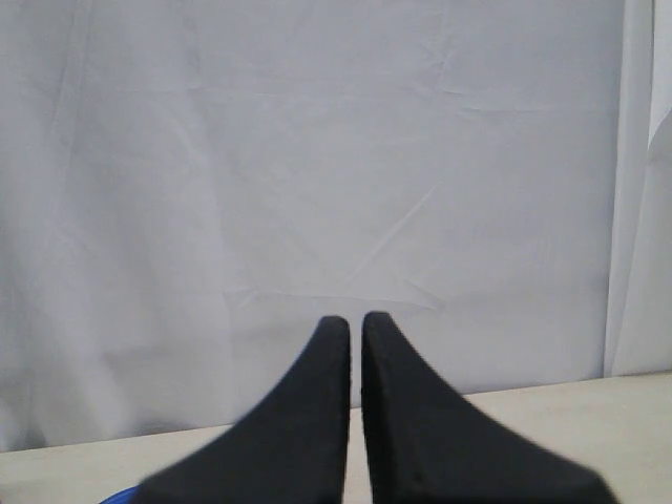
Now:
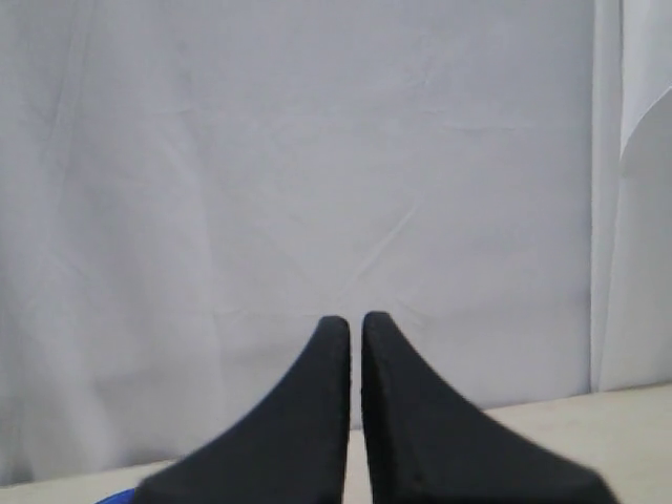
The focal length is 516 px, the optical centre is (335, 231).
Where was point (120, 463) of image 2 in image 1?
[130, 432]
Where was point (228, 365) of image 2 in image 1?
[239, 345]
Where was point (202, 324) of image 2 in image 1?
[212, 304]
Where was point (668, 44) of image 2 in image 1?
out of view
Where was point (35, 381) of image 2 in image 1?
[47, 357]
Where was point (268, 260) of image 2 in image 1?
[279, 242]
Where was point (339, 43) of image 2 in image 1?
[355, 15]
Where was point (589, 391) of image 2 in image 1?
[601, 375]
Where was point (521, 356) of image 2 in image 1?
[534, 340]
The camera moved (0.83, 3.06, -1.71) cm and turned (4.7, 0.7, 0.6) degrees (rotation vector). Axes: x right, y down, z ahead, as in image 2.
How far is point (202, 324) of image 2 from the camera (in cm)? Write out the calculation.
Same point in image 1: (212, 304)
Lens distortion: small
Without the rotation = (212, 304) rotated by (-4.7, -0.7, -0.6) degrees = (204, 349)
Parallax in y = 349 - 324 = 25 px
Pixels from centre = 349 - 231 = 118 px
Depth = (focal length · move down - pixels from centre · move ahead) / parallax = (516 · 3.06 - 118 · (-1.71)) / 25 = (1578.96 - (-201.78)) / 25 = 1780.74 / 25 = 71.2 cm
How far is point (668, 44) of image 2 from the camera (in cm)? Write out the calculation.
Same point in image 1: out of view, so can't triangulate
Estimated depth ≈ 54.1 cm
